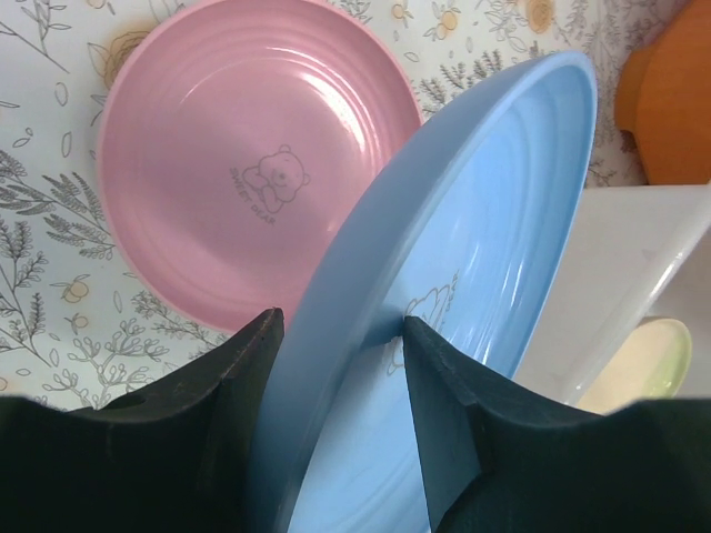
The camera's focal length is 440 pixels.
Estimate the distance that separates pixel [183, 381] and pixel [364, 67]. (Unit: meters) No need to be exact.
0.24 m
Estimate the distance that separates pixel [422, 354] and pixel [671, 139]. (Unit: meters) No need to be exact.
0.39 m
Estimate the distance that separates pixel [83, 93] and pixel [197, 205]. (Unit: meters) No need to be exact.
0.08 m
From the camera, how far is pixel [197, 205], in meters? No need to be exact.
0.26 m
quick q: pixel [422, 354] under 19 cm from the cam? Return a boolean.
true
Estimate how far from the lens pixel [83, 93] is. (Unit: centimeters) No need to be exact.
22 cm
